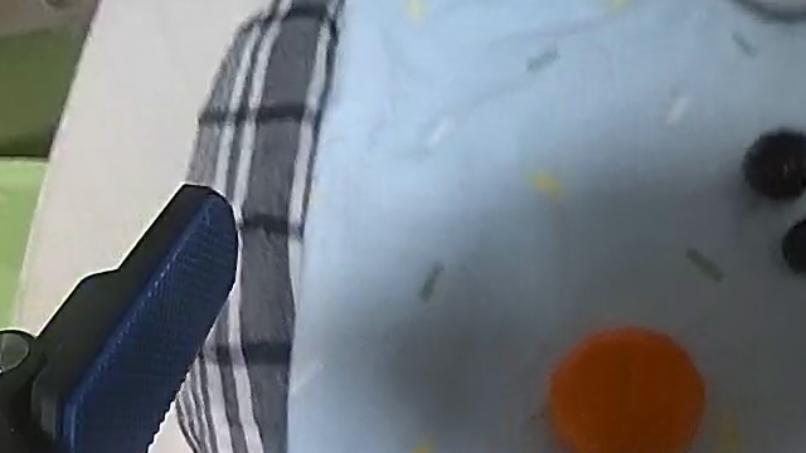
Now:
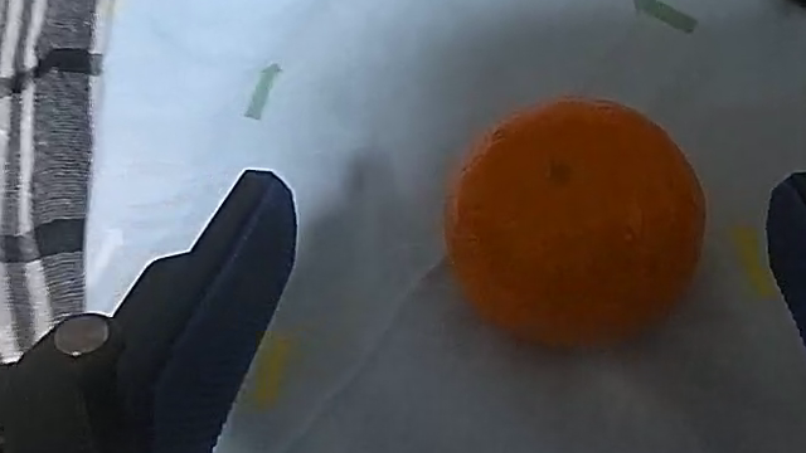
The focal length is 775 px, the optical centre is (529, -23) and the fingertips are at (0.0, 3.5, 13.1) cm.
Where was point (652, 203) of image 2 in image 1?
[674, 389]
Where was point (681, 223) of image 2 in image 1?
[691, 405]
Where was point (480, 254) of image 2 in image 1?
[570, 411]
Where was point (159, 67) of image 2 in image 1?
[350, 248]
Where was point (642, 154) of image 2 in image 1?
[671, 360]
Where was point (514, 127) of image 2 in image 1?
[591, 335]
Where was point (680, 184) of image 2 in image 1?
[693, 383]
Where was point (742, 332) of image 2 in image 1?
out of view
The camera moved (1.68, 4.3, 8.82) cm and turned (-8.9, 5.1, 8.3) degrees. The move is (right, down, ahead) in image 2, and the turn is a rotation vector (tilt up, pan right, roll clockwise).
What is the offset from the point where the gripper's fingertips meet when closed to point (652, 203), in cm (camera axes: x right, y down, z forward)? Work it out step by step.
Same point in image 1: (674, 389)
Lens distortion: too large to triangulate
Estimated depth ≈ 11.9 cm
Right of the camera ≈ 2.0 cm
Down from the camera ≈ 3.6 cm
Offset = (right, down, depth) − fingertips = (2.0, 3.6, 11.9) − (0.0, 3.5, 13.1) = (2.0, 0.1, -1.2) cm
Between the fingers? yes
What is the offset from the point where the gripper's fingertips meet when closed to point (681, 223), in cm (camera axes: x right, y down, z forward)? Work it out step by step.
Same point in image 1: (691, 405)
Lens distortion: too large to triangulate
Estimated depth ≈ 12.0 cm
Right of the camera ≈ 2.5 cm
Down from the camera ≈ 4.0 cm
Offset = (right, down, depth) − fingertips = (2.5, 4.0, 12.0) − (0.0, 3.5, 13.1) = (2.5, 0.5, -1.1) cm
Between the fingers? maybe
